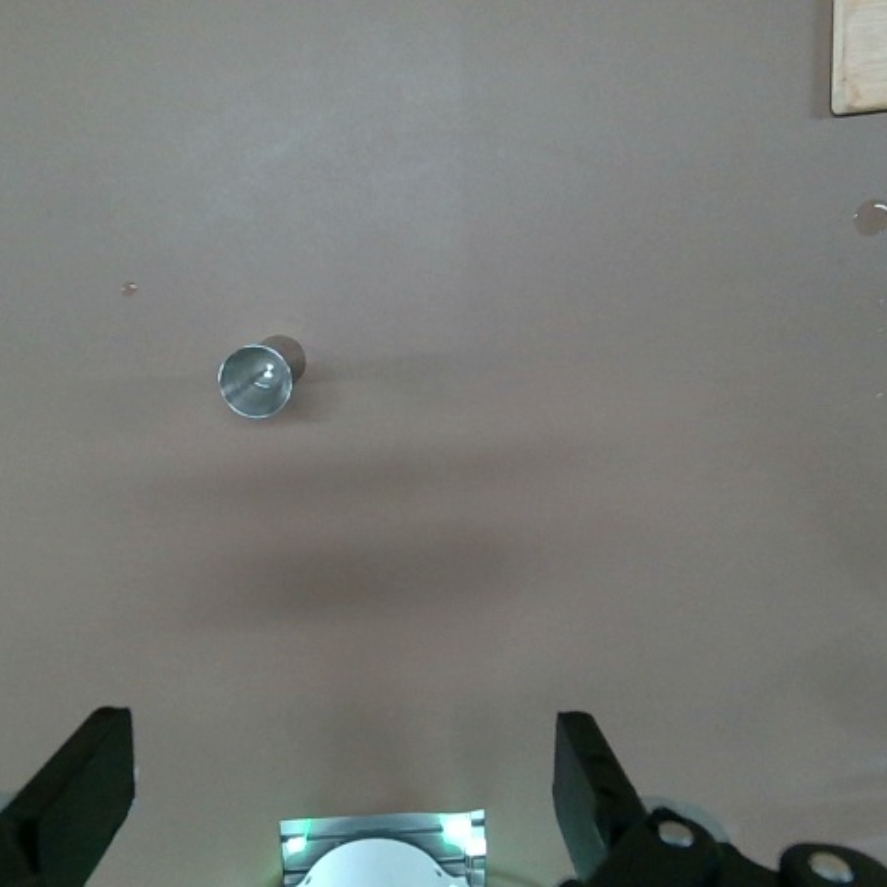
(1) tool tip to the metal cup seen at (x=257, y=377), distance please
Reply in plain English.
Solution: Close to 0.419 m.
